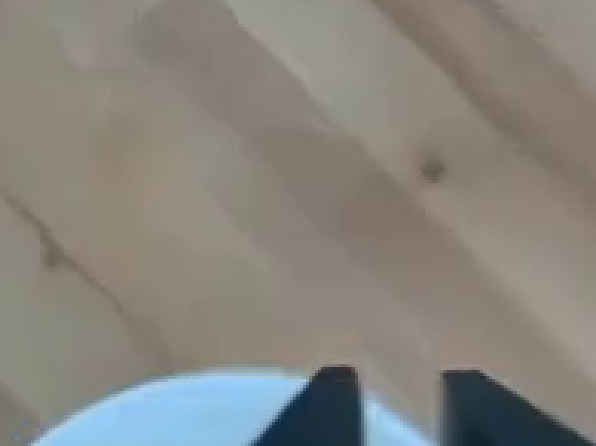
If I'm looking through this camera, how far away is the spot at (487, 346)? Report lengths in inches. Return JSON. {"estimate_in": 11.6}
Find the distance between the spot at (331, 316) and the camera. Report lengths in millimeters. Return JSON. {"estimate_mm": 298}
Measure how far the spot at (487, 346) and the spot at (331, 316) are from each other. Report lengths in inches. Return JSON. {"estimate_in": 1.9}
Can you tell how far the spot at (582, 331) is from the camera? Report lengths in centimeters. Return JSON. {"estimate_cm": 29.0}
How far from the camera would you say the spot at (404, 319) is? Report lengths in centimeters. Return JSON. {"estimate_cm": 29.5}
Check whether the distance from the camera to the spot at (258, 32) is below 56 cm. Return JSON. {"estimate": true}
